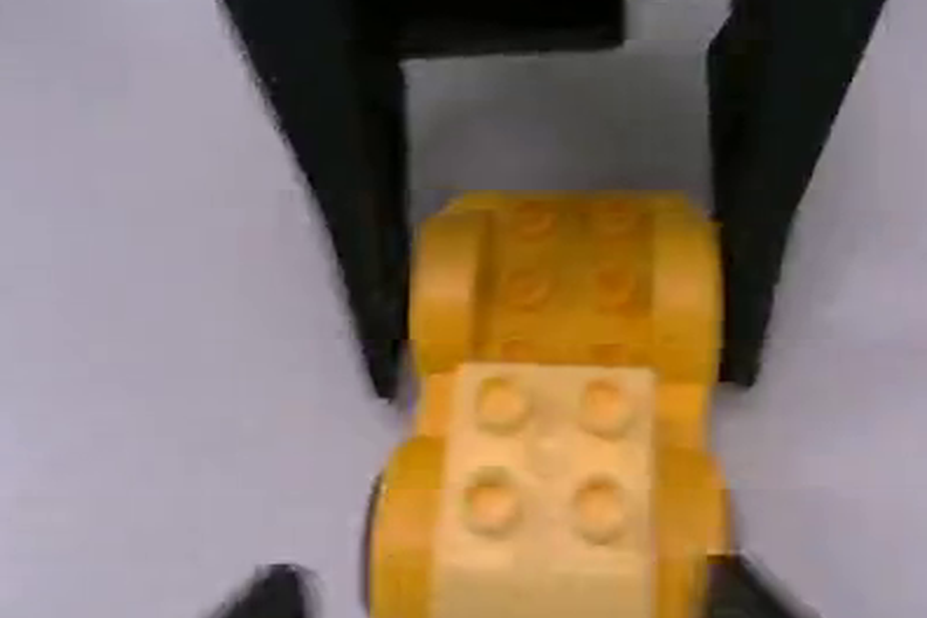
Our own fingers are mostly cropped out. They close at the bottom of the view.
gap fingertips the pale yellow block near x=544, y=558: 33 mm
